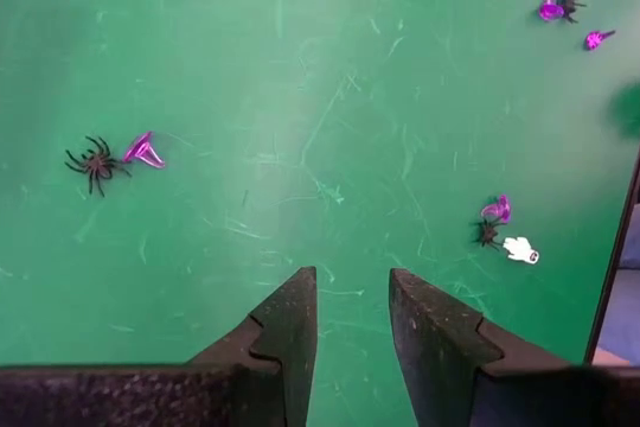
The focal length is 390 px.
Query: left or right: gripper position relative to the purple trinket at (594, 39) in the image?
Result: left
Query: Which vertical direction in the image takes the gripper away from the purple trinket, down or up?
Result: down
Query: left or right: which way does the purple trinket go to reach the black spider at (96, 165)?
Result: left
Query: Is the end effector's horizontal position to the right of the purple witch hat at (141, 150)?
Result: yes
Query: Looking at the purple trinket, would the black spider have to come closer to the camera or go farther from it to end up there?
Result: farther
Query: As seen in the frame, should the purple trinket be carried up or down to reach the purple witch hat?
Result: down
